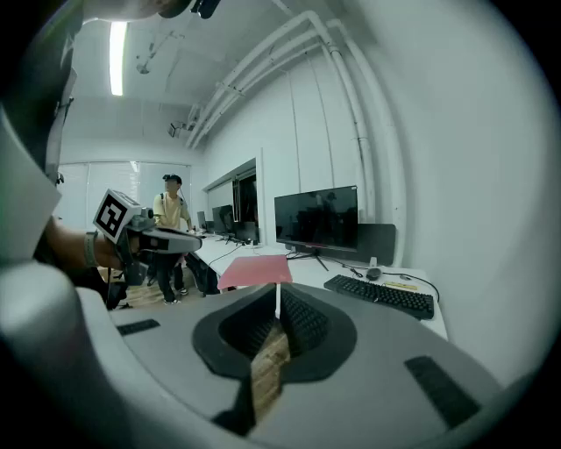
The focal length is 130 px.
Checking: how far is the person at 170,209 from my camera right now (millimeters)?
The camera is 1459 mm from the person at 170,209.
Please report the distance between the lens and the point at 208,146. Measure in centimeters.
Depth: 269.1 cm.
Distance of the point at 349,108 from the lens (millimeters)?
It's 709 mm away.
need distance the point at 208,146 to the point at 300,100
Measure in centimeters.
~254.8 cm
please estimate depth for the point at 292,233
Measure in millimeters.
Estimated at 960 mm.
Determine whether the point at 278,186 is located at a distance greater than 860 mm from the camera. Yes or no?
Yes
